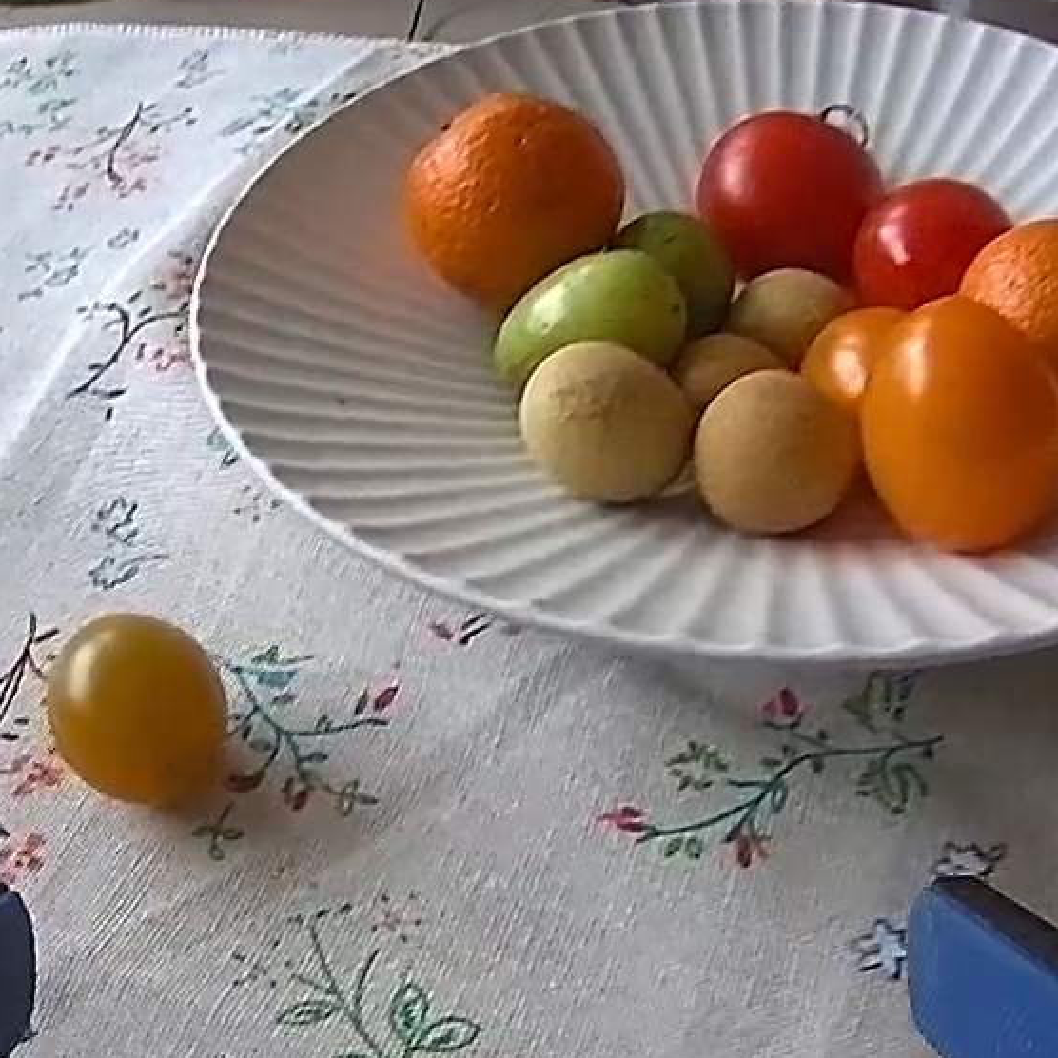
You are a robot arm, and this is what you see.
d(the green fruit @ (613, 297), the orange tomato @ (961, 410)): 2.6 inches
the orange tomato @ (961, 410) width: 1.3 inches
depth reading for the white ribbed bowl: 9.9 inches
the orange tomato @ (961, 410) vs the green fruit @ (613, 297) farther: the green fruit
